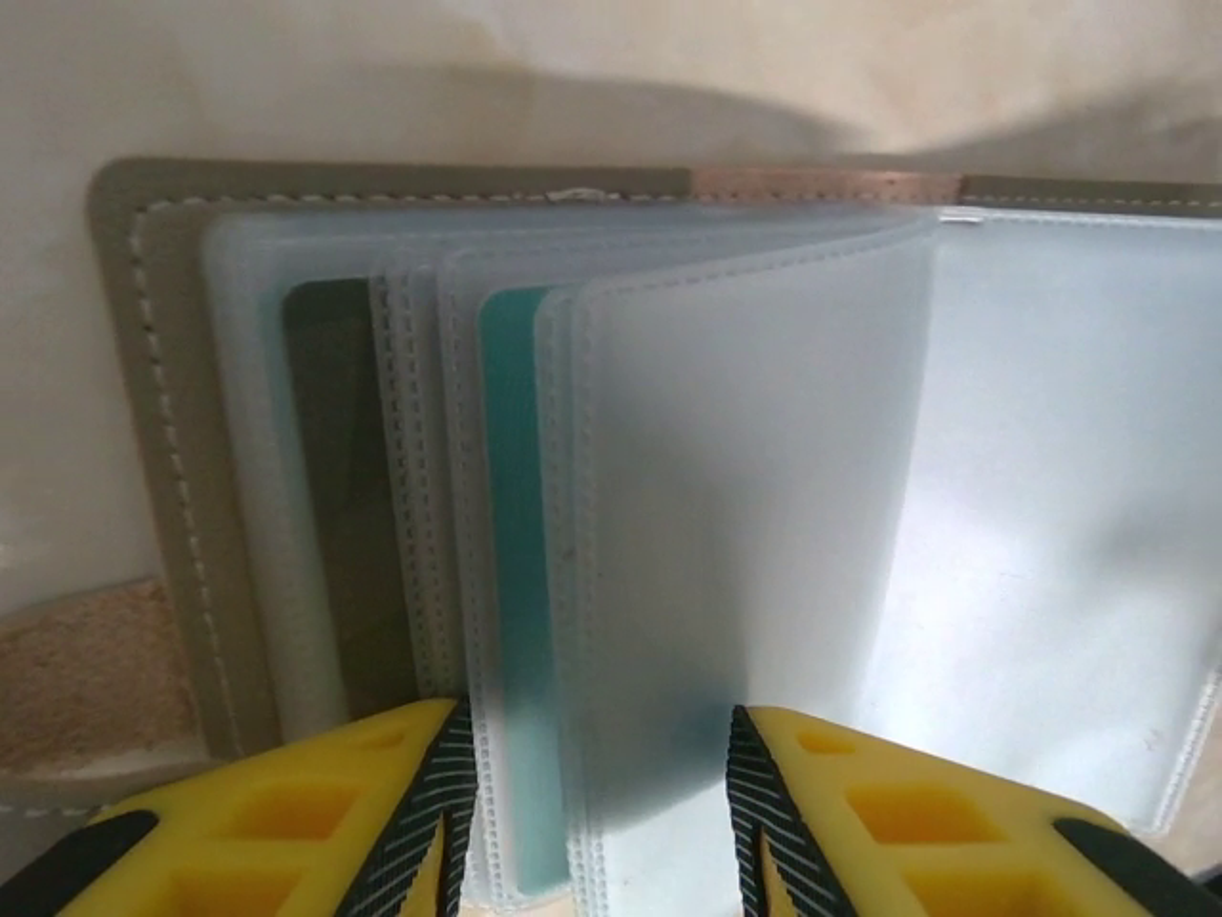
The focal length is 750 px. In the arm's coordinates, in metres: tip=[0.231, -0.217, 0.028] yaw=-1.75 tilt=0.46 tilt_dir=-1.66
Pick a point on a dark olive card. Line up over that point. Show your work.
Dark olive card: pixel (346, 518)
Spot straight below the gripper: (604, 739)
Error right in the picture: about -0.025 m
Error up in the picture: about 0.031 m
Picture right, in the arm's axes = (cos(yaw), sin(yaw)) = (cos(-1.75), sin(-1.75)) = (-0.178, -0.984)
Picture up, in the arm's axes = (-sin(yaw), cos(yaw)) = (0.984, -0.178)
Move = error right * picture right + error up * picture up = -0.025 * (-0.178, -0.984) + 0.031 * (0.984, -0.178) = (0.035, 0.019) m
Target = tip + move = (0.231, -0.217) + (0.035, 0.019) = (0.266, -0.198) m
Distance to move = sqrt(0.035^2 + 0.019^2) = 0.040 m
Lined up to begin with (within 0.02 m)? 0.040 >= 0.02, so no
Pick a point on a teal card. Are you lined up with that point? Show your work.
Teal card: pixel (512, 575)
Spot straight below the gripper: (604, 739)
Error right in the picture: about -0.010 m
Error up in the picture: about 0.025 m
Picture right, in the arm's axes = (cos(yaw), sin(yaw)) = (cos(-1.75), sin(-1.75)) = (-0.178, -0.984)
Picture up, in the arm's axes = (-sin(yaw), cos(yaw)) = (0.984, -0.178)
Move = error right * picture right + error up * picture up = -0.010 * (-0.178, -0.984) + 0.025 * (0.984, -0.178) = (0.026, 0.005) m
Target = tip + move = (0.231, -0.217) + (0.026, 0.005) = (0.257, -0.212) m
Distance to move = sqrt(0.026^2 + 0.005^2) = 0.026 m
Lined up (within 0.02 m)? 0.026 >= 0.02, so no
